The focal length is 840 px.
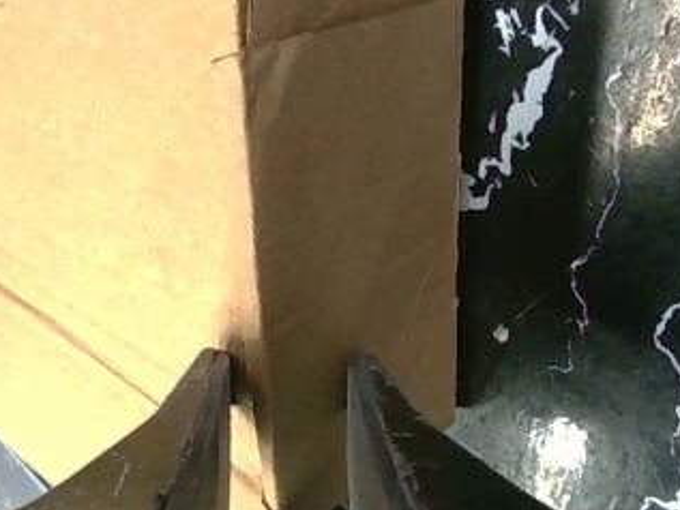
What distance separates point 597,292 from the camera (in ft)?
0.488

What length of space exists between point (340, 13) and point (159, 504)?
0.250 ft

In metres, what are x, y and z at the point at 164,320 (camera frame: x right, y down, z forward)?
(-0.033, 0.012, 0.157)

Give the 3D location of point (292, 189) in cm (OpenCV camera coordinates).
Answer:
(-0.7, -1.0, 12.5)

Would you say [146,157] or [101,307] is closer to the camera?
[146,157]

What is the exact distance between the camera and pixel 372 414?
11.2 cm

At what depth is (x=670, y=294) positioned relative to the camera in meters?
0.139

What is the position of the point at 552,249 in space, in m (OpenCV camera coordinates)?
(0.038, -0.001, 0.152)

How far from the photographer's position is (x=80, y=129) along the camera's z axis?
0.157m

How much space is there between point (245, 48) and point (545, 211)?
6.4 centimetres

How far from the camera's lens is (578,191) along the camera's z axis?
144mm

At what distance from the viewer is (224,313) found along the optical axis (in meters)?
0.140

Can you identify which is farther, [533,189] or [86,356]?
[86,356]

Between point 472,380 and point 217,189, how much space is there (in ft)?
0.247

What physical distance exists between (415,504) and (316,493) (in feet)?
0.226

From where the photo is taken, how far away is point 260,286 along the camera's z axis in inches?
4.93

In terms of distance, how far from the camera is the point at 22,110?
172 millimetres

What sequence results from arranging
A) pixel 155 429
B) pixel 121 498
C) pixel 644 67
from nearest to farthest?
1. pixel 121 498
2. pixel 155 429
3. pixel 644 67

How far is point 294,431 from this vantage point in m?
0.139

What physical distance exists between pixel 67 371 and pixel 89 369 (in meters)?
0.012

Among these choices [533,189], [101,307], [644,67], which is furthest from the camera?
[101,307]

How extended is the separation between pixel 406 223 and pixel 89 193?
62 millimetres

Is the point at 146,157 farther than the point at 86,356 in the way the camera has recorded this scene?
No
